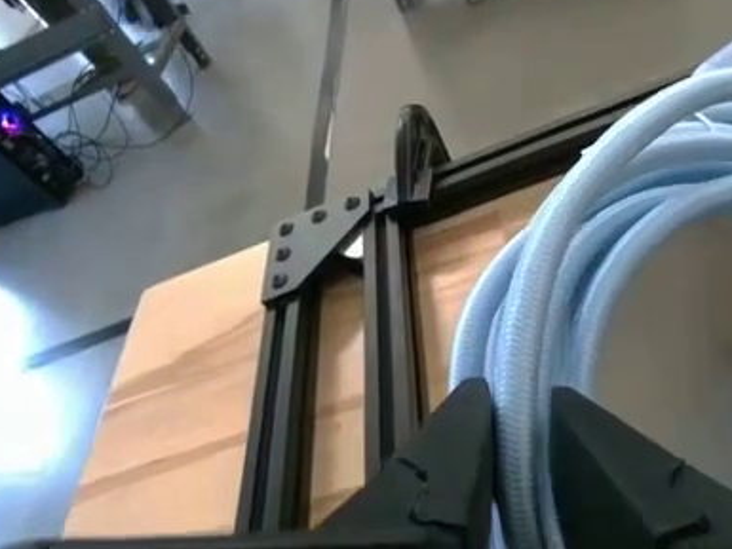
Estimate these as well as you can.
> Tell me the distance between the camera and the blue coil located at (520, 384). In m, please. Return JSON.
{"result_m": 0.10}
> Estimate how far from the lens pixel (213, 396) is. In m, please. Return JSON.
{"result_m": 0.33}
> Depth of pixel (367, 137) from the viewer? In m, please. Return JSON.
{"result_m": 2.20}
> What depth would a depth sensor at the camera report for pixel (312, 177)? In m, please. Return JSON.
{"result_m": 2.19}
